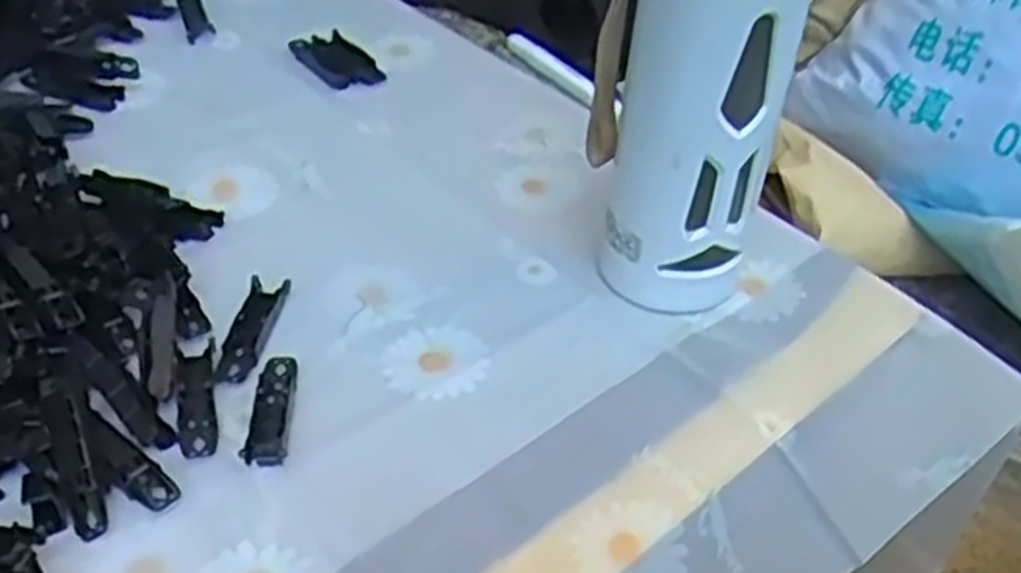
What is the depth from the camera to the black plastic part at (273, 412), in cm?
43.4
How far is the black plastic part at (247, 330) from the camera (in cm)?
46.5
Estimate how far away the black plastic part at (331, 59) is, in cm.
65.2
